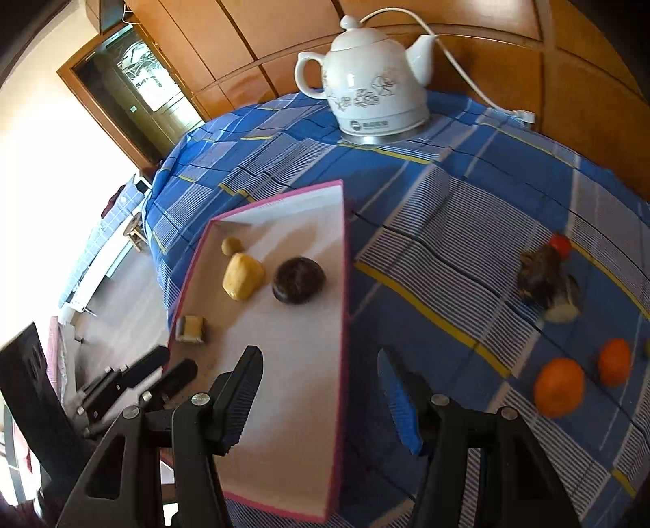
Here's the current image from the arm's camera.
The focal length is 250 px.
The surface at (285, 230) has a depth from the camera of 0.277 meters.
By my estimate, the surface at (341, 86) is 0.253 meters from the camera.
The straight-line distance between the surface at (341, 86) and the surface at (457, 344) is 0.325 meters.
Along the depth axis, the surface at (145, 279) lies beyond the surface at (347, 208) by 1.230 meters.
